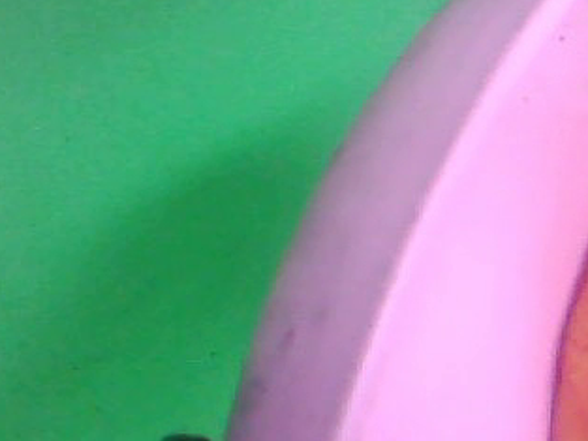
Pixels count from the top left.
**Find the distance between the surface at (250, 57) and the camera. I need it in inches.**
Somewhere near 13.1 inches.

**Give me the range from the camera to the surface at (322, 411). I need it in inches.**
I'd say 3.3 inches.

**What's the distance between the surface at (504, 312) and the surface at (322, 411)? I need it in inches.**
About 2.8 inches.

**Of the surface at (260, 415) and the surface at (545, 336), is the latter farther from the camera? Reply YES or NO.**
YES

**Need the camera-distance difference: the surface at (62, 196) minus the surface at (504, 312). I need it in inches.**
The surface at (62, 196) is 5.6 inches farther back.

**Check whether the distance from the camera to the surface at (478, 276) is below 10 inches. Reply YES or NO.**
YES

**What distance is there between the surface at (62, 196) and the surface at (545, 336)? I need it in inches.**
Straight line: 7.0 inches.

